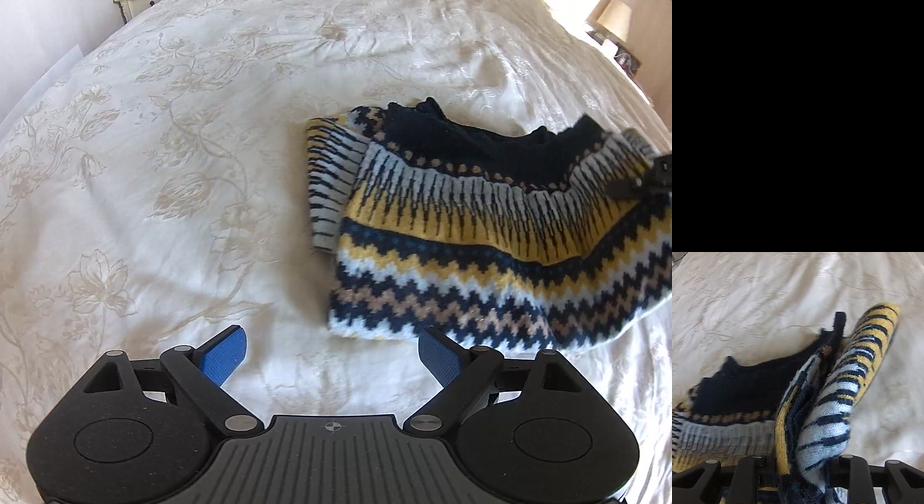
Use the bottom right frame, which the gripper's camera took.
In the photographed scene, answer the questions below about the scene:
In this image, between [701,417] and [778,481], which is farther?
[701,417]

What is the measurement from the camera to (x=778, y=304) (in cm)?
37.7

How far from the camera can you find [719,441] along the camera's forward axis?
10.88 inches

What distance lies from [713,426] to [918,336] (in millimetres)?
308

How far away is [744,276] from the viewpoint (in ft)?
1.636

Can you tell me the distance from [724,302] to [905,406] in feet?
1.437

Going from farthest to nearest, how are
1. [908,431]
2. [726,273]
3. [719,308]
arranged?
[726,273] → [719,308] → [908,431]

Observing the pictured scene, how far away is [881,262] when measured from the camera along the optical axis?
0.339 meters

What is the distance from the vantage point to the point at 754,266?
50.8cm

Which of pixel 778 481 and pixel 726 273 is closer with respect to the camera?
pixel 778 481

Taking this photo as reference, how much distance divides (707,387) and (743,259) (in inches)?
17.57

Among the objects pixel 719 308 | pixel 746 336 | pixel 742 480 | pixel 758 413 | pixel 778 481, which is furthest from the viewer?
pixel 719 308

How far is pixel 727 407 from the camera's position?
29.9 centimetres

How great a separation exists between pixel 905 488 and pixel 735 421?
9.99 inches

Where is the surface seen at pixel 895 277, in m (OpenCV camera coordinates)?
(0.162, -0.172, 0.305)

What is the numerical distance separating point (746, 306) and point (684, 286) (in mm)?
446

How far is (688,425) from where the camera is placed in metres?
0.308

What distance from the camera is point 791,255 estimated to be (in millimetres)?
469

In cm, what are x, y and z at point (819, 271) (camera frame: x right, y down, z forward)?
(3.9, -20.4, 37.0)

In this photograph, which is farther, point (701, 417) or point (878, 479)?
point (701, 417)

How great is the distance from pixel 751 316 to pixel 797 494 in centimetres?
35.5

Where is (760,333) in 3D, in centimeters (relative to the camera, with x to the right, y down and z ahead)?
(-6.3, -7.5, 35.3)

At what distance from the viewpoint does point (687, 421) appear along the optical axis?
1.025 feet
